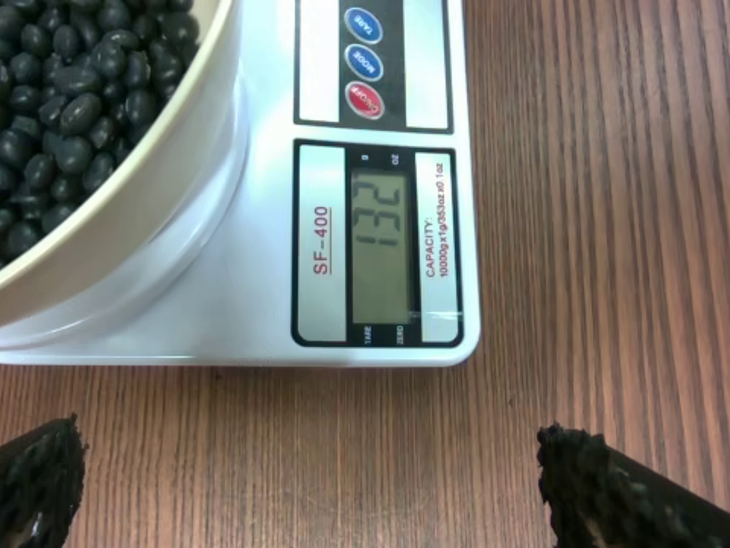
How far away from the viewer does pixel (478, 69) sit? approximately 19.8 centimetres
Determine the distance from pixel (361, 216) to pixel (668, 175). approximately 12.4 centimetres
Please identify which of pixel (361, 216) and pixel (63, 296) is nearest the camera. pixel (63, 296)
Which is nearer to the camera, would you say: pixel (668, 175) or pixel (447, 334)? pixel (447, 334)
